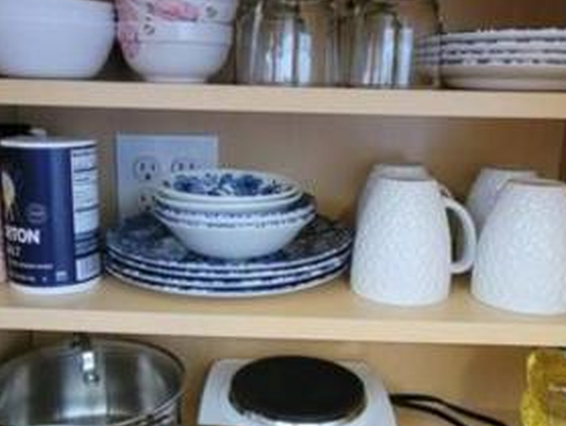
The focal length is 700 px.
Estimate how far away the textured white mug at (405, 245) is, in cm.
69.7
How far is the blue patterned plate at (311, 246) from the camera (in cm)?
75.8
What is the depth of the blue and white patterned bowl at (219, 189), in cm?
73.9
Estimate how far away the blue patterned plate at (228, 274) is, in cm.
71.2
